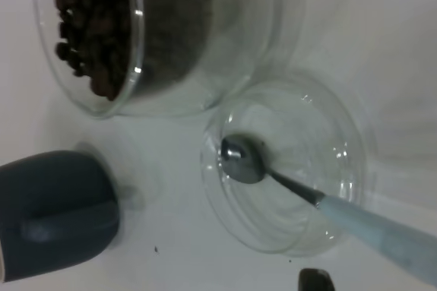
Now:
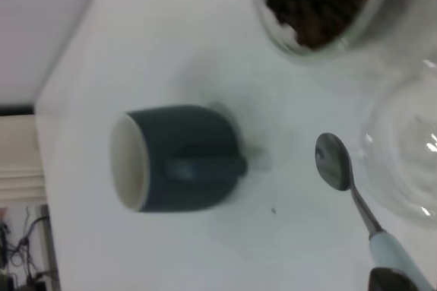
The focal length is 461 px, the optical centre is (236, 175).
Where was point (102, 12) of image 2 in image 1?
out of view
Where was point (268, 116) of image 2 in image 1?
[132, 153]
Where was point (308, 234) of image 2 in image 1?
[190, 272]
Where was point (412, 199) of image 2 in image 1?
[269, 231]
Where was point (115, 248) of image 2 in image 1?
out of view
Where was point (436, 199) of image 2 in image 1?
[289, 229]
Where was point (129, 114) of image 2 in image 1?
out of view
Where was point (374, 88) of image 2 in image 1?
[214, 119]
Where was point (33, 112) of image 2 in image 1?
out of view
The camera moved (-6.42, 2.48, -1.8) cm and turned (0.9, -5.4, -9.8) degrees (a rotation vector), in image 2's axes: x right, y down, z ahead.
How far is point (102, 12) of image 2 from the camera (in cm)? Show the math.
In image 1: out of view, so can't triangulate
Depth ≈ 58.2 cm
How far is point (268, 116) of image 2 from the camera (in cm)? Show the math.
In image 1: (132, 153)
Lens distortion: small
Corrected for the turn = (132, 153) rotated by (-0.9, 5.4, 9.8) degrees = (181, 147)
Parallax in x = 181 − 268 = -87 px
Pixels from centre = 181 − 236 = -55 px
Depth = (focal length × move right − pixels from centre × move ahead) / parallax = (461 × (-6.42) − (-55) × (-1.8)) / (-87) = (-2959.62 − 99) / (-87) = -3058.62 / (-87) = 35.2 cm
